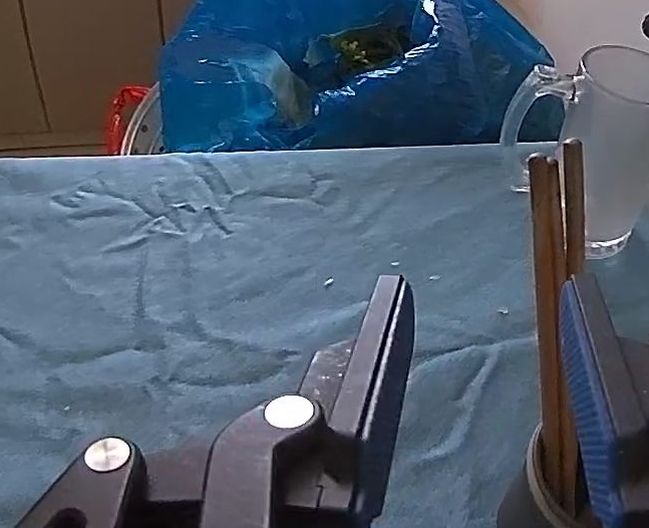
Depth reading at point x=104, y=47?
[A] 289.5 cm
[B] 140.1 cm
[B] 140.1 cm
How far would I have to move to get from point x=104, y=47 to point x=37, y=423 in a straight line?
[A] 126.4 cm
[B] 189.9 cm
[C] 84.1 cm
[A] 126.4 cm
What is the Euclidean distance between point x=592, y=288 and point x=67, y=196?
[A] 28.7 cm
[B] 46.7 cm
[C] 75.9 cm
[B] 46.7 cm
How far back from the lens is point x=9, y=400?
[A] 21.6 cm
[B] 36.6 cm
[B] 36.6 cm
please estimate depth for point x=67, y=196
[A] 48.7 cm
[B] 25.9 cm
[A] 48.7 cm
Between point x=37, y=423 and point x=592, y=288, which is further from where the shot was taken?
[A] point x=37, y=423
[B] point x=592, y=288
[A] point x=37, y=423
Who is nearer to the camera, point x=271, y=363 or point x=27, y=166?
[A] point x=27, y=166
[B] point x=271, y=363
[B] point x=271, y=363
